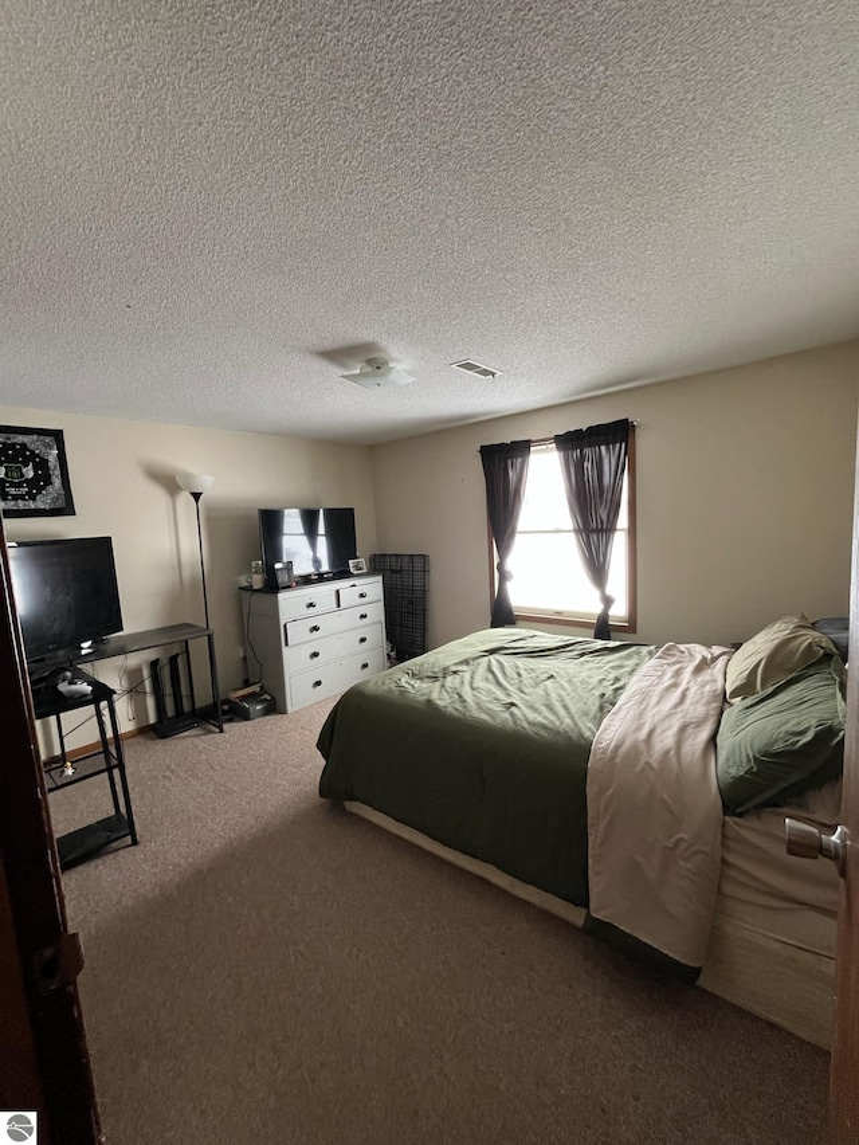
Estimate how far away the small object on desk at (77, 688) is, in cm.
221.1
